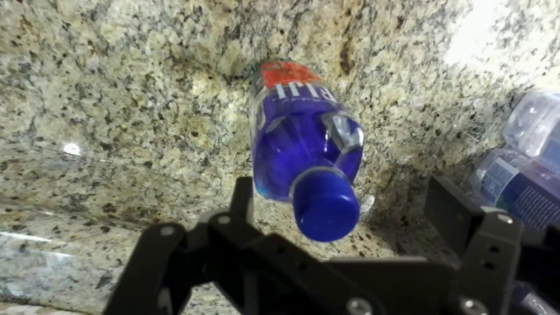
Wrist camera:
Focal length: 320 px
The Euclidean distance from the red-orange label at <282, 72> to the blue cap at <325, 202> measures 12.9 centimeters.
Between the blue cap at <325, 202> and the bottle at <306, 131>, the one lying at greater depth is the bottle.
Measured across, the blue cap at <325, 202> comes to 2.9 centimeters.
